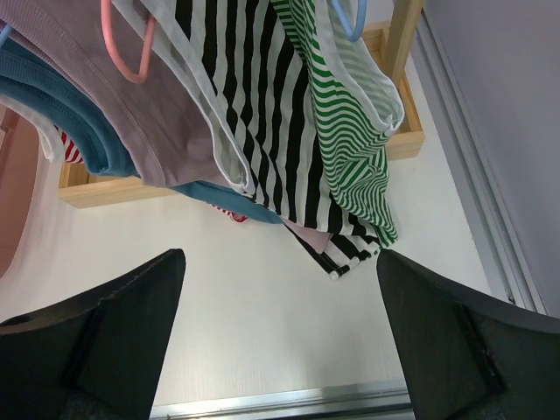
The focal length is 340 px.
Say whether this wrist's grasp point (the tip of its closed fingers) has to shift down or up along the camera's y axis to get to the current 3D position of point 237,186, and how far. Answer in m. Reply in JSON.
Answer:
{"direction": "up", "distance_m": 0.041}

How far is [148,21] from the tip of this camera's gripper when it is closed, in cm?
15.1

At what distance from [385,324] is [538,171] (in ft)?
0.93

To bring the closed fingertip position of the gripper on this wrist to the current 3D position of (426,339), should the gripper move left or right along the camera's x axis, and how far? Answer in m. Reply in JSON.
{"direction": "right", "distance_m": 0.044}

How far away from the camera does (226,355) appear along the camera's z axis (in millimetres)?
466

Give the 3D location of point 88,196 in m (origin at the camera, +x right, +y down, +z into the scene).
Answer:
(-0.311, -0.028, 0.543)

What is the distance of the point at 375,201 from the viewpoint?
45.8 centimetres

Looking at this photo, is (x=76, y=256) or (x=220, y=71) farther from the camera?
(x=76, y=256)

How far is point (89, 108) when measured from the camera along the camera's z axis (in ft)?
0.99

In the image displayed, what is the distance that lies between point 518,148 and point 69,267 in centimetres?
69.8

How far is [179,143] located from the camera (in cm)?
35.1

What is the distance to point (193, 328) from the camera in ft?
1.59

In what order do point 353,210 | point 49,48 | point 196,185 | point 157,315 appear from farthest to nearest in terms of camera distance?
1. point 196,185
2. point 353,210
3. point 49,48
4. point 157,315

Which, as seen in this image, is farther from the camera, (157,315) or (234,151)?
(234,151)

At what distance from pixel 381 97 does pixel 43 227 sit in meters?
0.59

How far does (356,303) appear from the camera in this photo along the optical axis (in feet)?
1.54

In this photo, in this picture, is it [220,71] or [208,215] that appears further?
[208,215]

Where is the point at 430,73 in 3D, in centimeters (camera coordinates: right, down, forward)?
(26.1, -24.9, 60.5)

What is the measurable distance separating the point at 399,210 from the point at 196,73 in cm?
37.4

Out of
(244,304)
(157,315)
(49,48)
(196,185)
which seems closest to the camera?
(157,315)

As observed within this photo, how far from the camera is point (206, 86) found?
0.24 meters

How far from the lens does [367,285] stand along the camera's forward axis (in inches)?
18.74

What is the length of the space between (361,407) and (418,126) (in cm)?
38.9

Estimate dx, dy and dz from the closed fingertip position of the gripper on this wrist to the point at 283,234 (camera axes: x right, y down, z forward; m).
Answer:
(0.001, 0.013, 0.369)

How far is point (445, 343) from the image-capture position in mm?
89

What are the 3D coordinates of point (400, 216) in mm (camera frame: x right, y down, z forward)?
(172, 4, 505)

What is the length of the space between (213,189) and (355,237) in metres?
0.21
